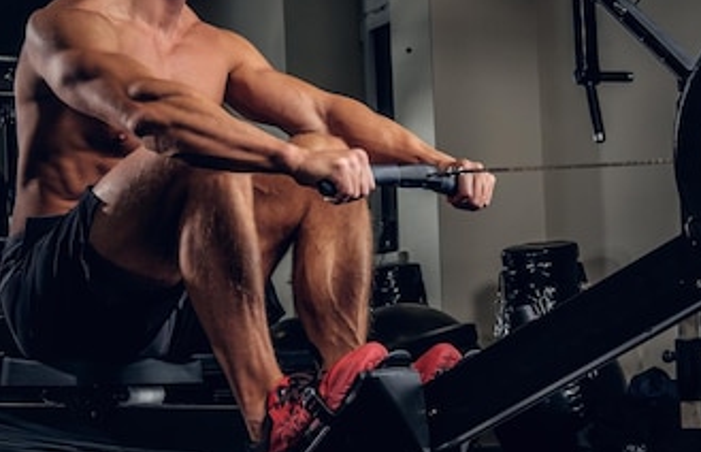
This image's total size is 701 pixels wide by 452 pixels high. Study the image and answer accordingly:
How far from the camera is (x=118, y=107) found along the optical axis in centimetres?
251

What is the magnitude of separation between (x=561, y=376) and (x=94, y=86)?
2.81 feet

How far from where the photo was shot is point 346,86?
8149mm

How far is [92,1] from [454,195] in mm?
757

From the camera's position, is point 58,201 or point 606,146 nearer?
point 58,201

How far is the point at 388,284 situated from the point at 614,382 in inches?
45.5

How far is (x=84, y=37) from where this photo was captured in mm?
2659

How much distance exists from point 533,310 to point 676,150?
124 inches

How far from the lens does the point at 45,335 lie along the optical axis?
270cm

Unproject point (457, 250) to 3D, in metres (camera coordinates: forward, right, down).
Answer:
(6.49, 0.42, 0.10)

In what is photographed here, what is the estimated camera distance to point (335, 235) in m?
2.68

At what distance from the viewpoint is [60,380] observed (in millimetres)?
2662

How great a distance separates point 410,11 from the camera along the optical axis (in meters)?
6.68

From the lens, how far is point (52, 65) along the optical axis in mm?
2668

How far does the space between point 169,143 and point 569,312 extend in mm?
635

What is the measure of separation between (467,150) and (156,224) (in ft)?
13.2

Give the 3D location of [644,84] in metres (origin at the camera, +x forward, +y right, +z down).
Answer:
(5.95, 1.08, -0.52)

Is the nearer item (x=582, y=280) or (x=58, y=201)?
(x=58, y=201)

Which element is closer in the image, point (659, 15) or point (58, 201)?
point (58, 201)

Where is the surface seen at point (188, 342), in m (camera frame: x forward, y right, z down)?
(2.76, -0.27, 0.19)

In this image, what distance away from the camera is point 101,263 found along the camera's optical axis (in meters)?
2.56
